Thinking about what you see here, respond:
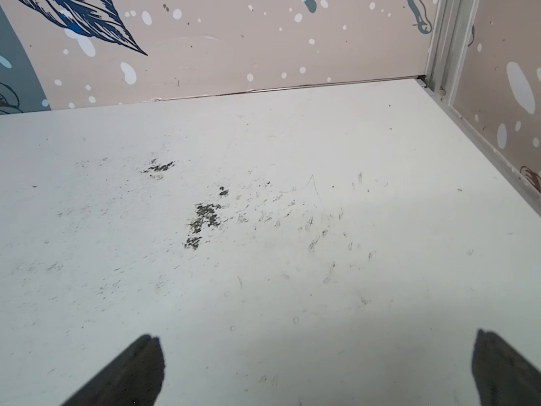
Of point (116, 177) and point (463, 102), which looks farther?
point (463, 102)

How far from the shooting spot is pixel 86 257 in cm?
27.2

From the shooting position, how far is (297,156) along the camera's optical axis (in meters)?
0.33

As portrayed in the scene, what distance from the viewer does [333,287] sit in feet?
0.74

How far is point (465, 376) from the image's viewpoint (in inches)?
7.00

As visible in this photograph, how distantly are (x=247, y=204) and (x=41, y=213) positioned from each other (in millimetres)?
179

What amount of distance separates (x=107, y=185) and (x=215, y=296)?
0.553 feet

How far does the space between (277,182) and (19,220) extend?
0.720 feet

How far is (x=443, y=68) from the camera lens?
1.391 feet

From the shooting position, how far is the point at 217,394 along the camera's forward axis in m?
0.19

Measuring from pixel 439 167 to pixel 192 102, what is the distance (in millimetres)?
316

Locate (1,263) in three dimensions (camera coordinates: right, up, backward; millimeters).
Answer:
(-197, -39, -279)

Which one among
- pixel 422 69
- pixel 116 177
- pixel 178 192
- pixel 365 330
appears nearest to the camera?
pixel 365 330

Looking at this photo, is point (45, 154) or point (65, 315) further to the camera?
point (45, 154)

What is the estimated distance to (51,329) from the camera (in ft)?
0.77

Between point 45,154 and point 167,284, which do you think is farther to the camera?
point 45,154

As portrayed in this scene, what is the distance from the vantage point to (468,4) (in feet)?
1.19

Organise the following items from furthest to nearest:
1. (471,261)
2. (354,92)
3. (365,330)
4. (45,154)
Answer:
(354,92) → (45,154) → (471,261) → (365,330)

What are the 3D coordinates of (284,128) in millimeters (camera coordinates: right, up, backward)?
(18, 82, -371)

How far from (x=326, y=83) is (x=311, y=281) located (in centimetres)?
33.3

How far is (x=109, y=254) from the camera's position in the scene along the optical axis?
10.69 inches

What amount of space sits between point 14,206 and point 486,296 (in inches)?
15.44

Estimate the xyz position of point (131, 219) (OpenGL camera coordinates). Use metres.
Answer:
(-0.115, -0.011, -0.296)
